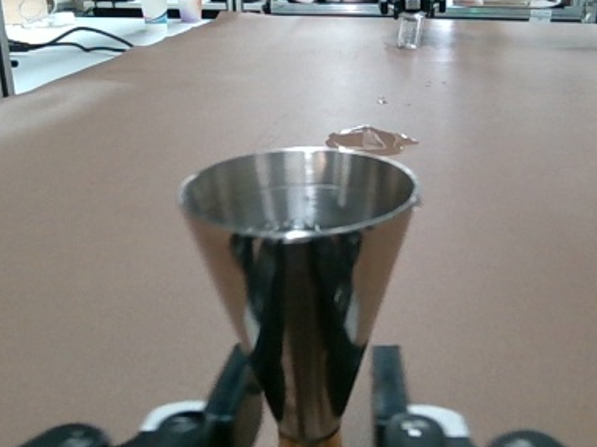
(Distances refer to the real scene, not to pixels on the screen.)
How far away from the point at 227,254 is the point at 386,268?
0.099 feet

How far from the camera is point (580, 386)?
0.245 meters

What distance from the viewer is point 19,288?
1.080ft

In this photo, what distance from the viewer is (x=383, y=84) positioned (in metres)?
0.822

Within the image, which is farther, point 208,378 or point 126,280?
point 126,280

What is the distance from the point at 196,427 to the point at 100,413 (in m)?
0.133

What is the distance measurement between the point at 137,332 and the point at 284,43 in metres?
0.994

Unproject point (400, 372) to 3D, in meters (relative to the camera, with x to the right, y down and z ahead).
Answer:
(0.025, 0.035, 0.148)

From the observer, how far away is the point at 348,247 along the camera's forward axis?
0.340 ft

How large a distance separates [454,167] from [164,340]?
0.300m

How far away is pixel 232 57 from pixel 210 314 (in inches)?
31.23

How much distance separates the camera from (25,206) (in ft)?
1.407

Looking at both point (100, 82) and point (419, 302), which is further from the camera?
point (100, 82)

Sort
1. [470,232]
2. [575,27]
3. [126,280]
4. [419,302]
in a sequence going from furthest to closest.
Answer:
[575,27] > [470,232] > [126,280] > [419,302]

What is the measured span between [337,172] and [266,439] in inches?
4.98

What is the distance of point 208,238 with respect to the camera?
0.109 m

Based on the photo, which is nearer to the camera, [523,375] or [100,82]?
[523,375]

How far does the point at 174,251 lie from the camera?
365 millimetres

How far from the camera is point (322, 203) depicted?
0.451ft

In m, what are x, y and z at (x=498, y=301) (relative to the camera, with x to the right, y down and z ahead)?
(0.101, 0.039, 0.305)

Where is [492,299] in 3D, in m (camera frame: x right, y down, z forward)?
(0.098, 0.039, 0.307)

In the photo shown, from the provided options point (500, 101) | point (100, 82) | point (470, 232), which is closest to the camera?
point (470, 232)

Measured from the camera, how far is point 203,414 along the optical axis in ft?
0.425
